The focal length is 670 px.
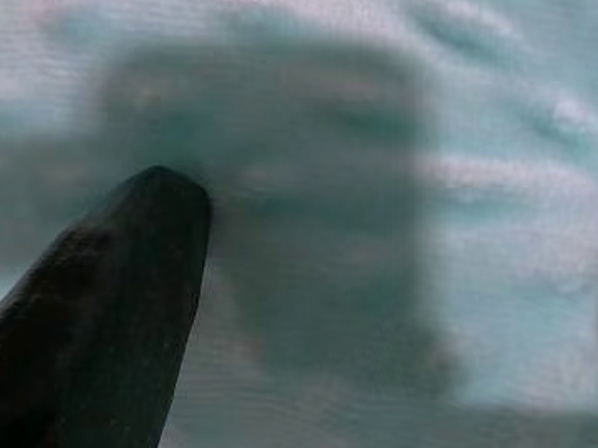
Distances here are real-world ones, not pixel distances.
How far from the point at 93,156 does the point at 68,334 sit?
0.04 meters

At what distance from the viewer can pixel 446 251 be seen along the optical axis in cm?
9.7

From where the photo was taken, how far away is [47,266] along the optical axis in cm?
7.7

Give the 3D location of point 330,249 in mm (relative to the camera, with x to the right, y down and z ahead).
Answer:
(5, 4, 102)

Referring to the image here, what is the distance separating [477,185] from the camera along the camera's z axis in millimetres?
94

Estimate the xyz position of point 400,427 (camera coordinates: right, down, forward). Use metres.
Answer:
(0.016, 0.032, 0.108)

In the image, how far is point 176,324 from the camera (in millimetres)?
88

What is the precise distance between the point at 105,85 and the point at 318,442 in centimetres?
6.4

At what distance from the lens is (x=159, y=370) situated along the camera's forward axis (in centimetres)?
8.4

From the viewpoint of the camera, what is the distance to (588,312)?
9.7 centimetres

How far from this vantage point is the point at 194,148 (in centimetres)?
10.2

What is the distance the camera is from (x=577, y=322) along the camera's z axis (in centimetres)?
9.7

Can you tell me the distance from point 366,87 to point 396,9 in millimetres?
12

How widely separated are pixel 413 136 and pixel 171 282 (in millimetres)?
38

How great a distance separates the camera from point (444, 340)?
0.10m

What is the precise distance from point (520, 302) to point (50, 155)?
0.244 ft

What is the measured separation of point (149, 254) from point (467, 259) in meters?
0.04

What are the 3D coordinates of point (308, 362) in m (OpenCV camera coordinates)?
(0.002, 0.022, 0.110)
